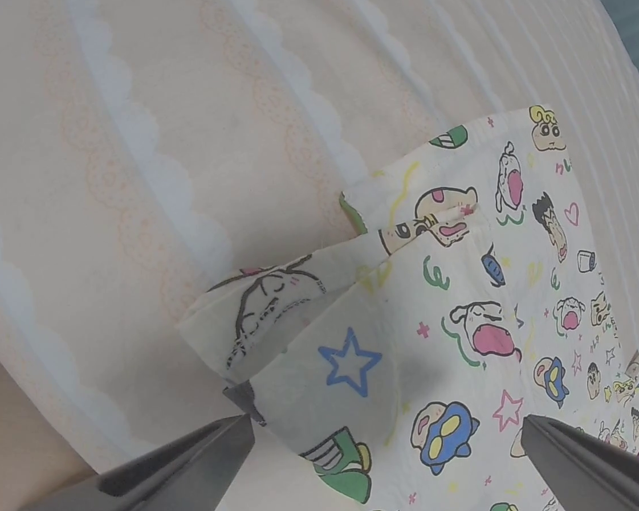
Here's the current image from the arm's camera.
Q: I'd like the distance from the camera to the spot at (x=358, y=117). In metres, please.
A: 0.149 metres.
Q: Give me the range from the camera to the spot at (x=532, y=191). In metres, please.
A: 0.200 metres.
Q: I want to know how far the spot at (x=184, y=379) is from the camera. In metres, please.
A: 0.108 metres.
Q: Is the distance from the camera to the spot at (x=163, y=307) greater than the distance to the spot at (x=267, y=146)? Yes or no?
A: No.
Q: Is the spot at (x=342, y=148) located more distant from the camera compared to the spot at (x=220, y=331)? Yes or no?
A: Yes.
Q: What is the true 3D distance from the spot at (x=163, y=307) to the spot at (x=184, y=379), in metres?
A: 0.029 metres.
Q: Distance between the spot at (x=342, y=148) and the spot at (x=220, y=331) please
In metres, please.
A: 0.101 metres.
